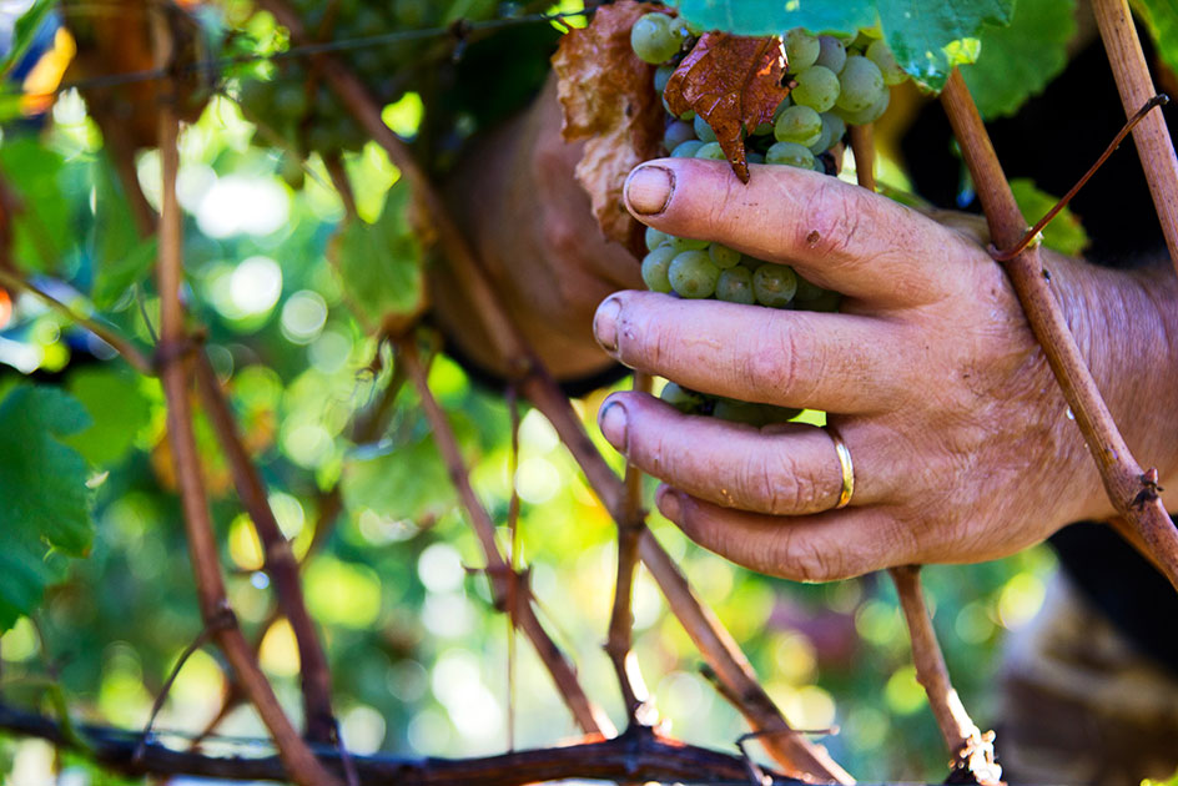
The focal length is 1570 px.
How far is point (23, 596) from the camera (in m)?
0.548
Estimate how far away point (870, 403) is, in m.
0.465
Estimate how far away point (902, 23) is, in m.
0.418
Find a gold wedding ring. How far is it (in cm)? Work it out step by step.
Location: (844, 468)
Edge pixels: (837, 432), (846, 505)
Size in the image = √((846 - 837)² + (505 - 432)²) = 74 px
Physical size ≈ 2.2 cm
Distance from the camera = focal length · physical size / size in the image = 1570 · 2.2 / 74 = 46.7 cm
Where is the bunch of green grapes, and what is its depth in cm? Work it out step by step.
Location: (784, 140)
Edge pixels: (690, 413), (803, 31)
Size in the image = √((803 - 690)² + (413 - 31)²) = 398 px
Physical size ≈ 11.7 cm
Distance from the camera = focal length · physical size / size in the image = 1570 · 11.7 / 398 = 46.2 cm
